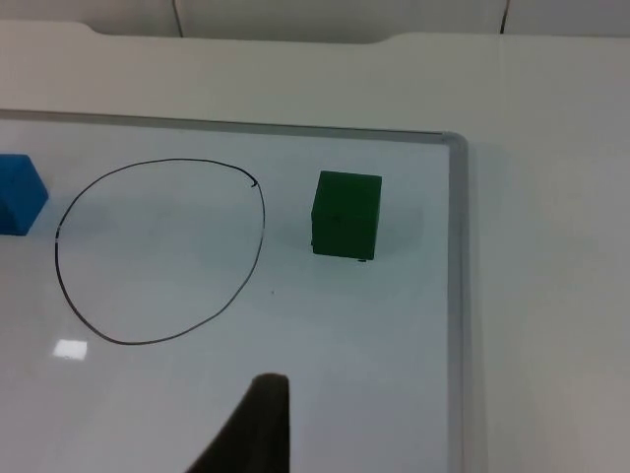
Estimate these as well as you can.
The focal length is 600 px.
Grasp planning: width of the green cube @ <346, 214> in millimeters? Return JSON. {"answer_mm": 50}
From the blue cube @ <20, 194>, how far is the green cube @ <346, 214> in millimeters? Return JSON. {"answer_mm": 277}
